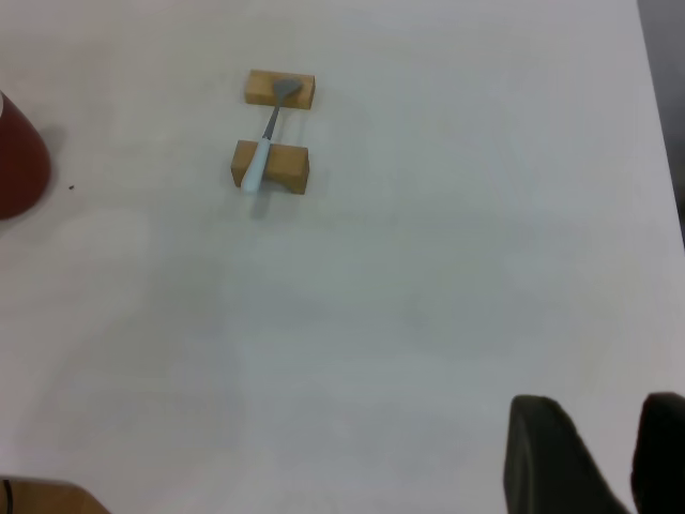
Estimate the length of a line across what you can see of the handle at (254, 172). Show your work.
Physical size ≈ 4.8 cm
Opposite edges: (248, 191), (265, 139)
Size in the image = sqrt((265 - 248)^2 + (191 - 139)^2) = 55 px
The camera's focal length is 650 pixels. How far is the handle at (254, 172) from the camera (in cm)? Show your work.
Depth = focal length * physical size / size in the image = 650 * 4.8 / 55 = 56.7 cm
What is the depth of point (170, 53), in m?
0.65
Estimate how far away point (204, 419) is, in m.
0.47
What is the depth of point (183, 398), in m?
0.48
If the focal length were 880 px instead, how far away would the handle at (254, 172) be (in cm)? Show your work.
Depth = focal length * physical size / size in the image = 880 * 4.8 / 55 = 76.8 cm
